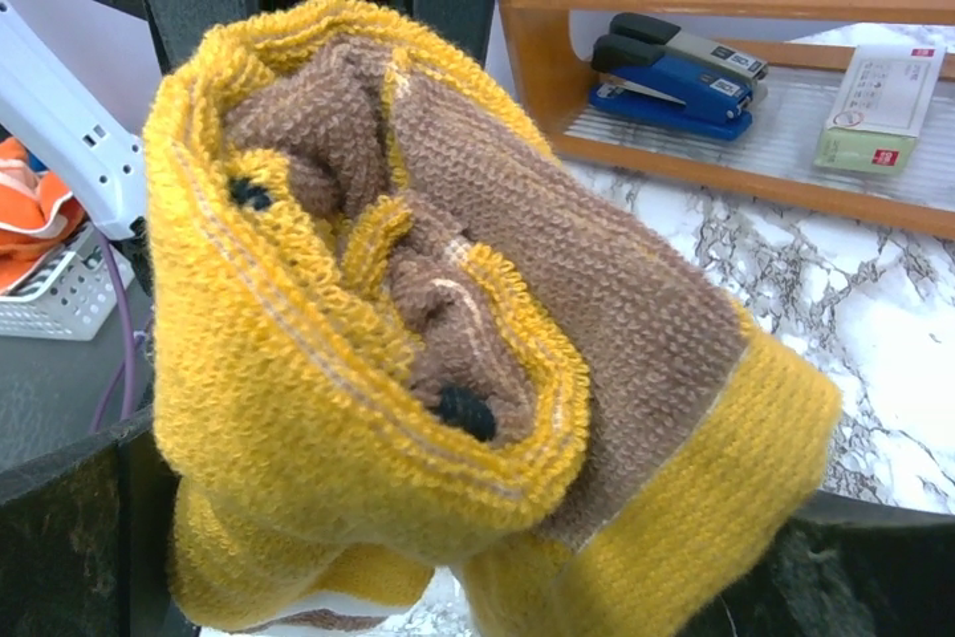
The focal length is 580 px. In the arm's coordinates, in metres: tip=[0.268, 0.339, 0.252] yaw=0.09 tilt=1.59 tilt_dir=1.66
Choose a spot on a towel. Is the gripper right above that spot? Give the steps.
Towel: at (471, 392)
Where the gripper would land: (520, 624)
Gap right in the image ≈ 0.033 m, after correcting for the viewing angle (in raw pixels, the point is left of the landing spot)
Gap up in the image ≈ -0.046 m, after correcting for the viewing angle (in raw pixels, the point is above the landing spot)
Image right, in the arm's axes = (cos(yaw), sin(yaw)) = (cos(0.09), sin(0.09)) = (0.996, 0.090)
Image up, in the arm's axes = (-sin(yaw), cos(yaw)) = (-0.090, 0.996)
Move = gap right × image right + gap up × image up = 0.033 × (0.996, 0.090) + (-0.046) × (-0.090, 0.996) = (0.037, -0.043) m
New position = tip + move = (0.268, 0.339) + (0.037, -0.043) = (0.305, 0.296) m
Distance to move = √(0.037² + (-0.043)²) = 0.057 m
Lined up (within 0.02 m)? 0.057 ≥ 0.02, so no
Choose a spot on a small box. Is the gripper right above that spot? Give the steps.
Small box: at (873, 125)
Where the gripper would land: (520, 624)
Gap right in the image ≈ 0.294 m
Gap up in the image ≈ 0.274 m
Image right, in the arm's axes = (cos(yaw), sin(yaw)) = (cos(0.09), sin(0.09)) = (0.996, 0.090)
Image up, in the arm's axes = (-sin(yaw), cos(yaw)) = (-0.090, 0.996)
Move = gap right × image right + gap up × image up = 0.294 × (0.996, 0.090) + 0.274 × (-0.090, 0.996) = (0.268, 0.299) m
New position = tip + move = (0.268, 0.339) + (0.268, 0.299) = (0.536, 0.638) m
Distance to move = √(0.268² + 0.299²) = 0.402 m
Lined up (within 0.02 m)? 0.402 ≥ 0.02, so no
